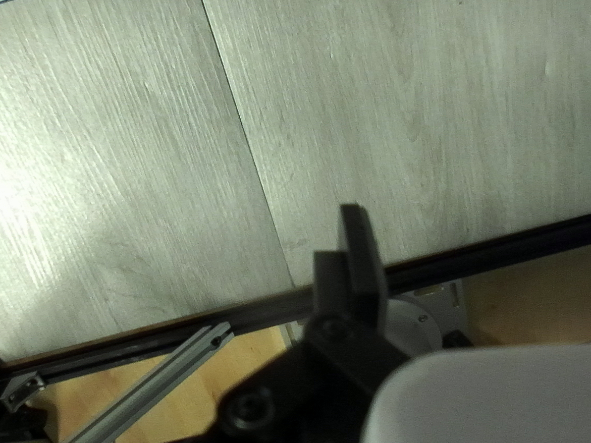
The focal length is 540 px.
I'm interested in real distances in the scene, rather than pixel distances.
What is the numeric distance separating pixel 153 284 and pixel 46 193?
0.406ft

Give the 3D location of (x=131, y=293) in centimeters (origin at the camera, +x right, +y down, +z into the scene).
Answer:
(-15.5, 6.8, 51.7)

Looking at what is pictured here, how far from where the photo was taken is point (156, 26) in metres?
0.411

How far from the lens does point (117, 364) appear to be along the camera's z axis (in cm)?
52.8

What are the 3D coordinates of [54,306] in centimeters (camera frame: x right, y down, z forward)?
(-22.8, 8.0, 51.7)

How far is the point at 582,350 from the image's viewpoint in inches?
3.26

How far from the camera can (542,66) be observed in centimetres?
44.0

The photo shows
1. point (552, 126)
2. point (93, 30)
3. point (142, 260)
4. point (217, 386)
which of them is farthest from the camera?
point (217, 386)

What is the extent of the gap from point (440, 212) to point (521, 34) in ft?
0.530

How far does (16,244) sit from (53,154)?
96 millimetres

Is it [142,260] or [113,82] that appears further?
[142,260]

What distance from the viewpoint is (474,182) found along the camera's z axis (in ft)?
1.589

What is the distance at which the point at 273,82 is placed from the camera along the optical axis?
0.435 m

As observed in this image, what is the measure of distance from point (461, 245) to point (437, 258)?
2.6 cm

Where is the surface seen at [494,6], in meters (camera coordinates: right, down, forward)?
(0.153, -0.165, 0.417)

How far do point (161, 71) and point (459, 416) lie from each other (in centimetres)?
40.0

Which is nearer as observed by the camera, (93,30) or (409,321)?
(93,30)

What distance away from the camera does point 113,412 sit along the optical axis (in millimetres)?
444

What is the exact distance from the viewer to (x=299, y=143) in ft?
1.504

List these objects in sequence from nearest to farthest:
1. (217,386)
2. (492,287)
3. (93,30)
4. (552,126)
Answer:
(93,30) → (552,126) → (492,287) → (217,386)

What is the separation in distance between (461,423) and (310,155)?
0.399 metres

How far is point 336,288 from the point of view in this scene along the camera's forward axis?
126 mm

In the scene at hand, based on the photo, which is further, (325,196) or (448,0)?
(325,196)
